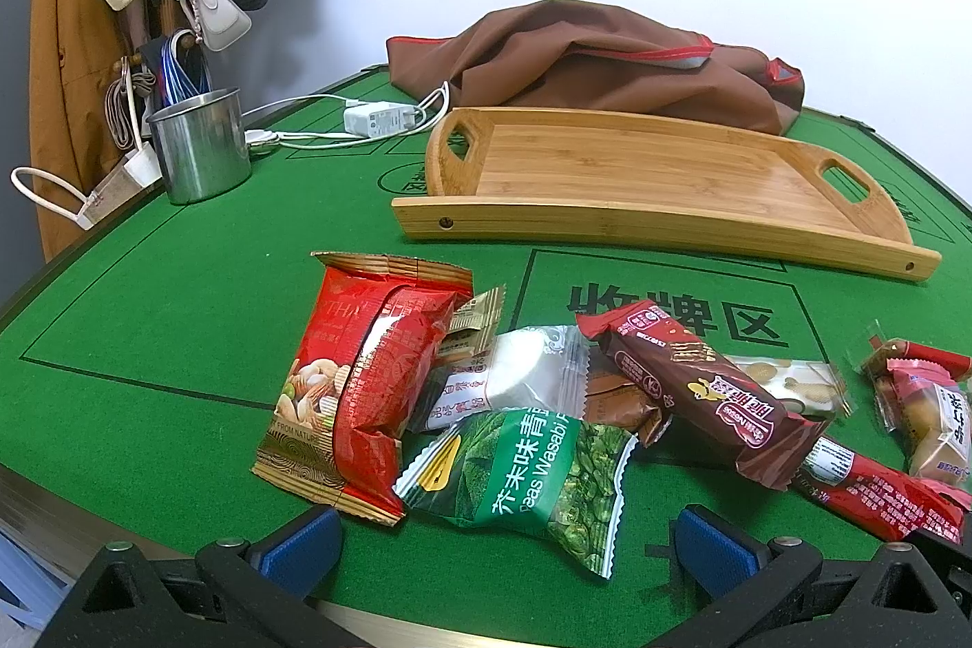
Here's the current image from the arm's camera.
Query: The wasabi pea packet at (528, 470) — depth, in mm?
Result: 146 mm
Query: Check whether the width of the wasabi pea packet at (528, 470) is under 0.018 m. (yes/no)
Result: no
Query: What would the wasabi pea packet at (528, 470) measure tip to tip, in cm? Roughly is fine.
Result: 6 cm
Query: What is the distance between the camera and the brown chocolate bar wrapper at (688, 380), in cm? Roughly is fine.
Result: 16 cm
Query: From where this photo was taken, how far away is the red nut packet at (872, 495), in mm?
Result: 145 mm
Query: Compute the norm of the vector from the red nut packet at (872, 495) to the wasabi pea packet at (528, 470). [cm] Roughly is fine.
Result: 12 cm
